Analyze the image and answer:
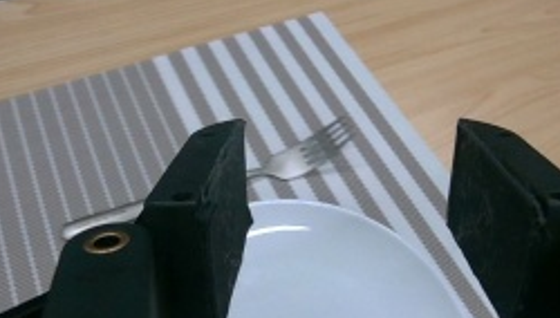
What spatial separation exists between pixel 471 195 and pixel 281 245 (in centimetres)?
20.4

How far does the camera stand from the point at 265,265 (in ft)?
0.951

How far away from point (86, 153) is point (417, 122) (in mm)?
236

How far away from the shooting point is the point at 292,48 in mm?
403

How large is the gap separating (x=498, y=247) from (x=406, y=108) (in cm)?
29.3

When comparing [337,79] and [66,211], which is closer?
[66,211]

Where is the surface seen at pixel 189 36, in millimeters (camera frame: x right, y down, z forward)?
(-73, -99, 408)

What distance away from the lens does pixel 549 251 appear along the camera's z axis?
0.075 meters

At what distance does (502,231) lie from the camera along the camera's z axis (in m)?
0.086

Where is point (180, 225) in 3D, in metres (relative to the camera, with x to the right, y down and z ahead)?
(-0.016, 0.011, 0.079)

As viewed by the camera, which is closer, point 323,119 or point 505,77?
point 323,119

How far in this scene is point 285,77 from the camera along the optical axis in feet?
1.260

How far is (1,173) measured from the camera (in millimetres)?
332

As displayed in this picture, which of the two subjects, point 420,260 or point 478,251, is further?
point 420,260

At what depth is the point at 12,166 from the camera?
1.097ft

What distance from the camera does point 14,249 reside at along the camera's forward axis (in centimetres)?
30.1

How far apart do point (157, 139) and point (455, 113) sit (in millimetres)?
222

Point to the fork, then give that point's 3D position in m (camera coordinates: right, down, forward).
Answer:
(296, 162), at (0.012, 0.002, 0.335)
